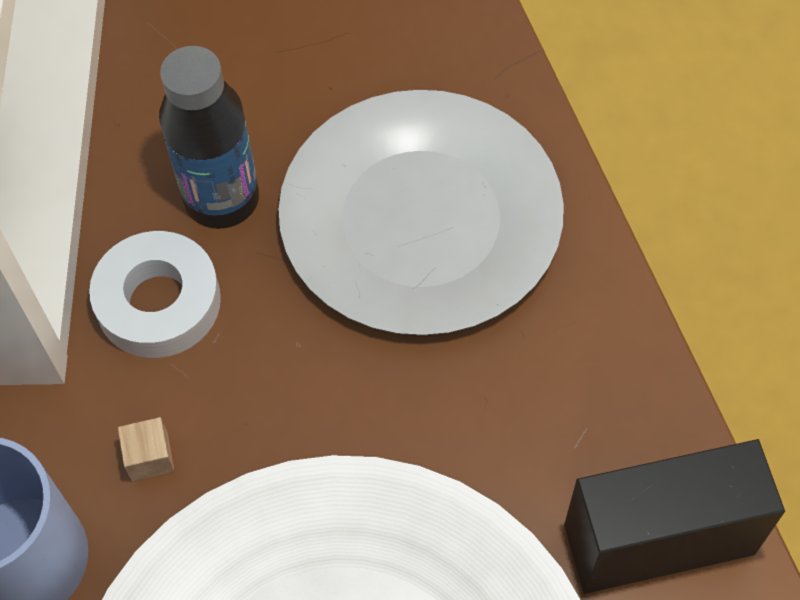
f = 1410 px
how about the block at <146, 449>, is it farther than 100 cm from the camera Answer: No.
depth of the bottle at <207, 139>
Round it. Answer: 72 cm.
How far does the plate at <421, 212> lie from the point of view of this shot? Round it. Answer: 79 cm.
